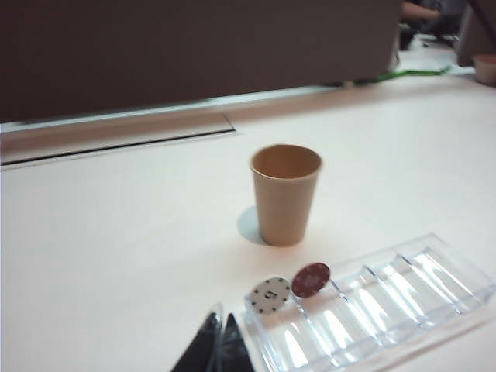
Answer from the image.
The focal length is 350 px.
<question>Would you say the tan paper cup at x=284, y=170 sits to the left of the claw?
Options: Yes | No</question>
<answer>No</answer>
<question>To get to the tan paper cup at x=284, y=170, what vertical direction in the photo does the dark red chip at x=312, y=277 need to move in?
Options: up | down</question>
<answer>up</answer>
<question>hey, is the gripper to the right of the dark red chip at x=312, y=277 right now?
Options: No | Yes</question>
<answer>No</answer>
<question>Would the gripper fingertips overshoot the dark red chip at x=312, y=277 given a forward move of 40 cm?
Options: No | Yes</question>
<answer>Yes</answer>
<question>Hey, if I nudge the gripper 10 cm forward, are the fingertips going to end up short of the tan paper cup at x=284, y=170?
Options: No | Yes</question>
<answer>Yes</answer>
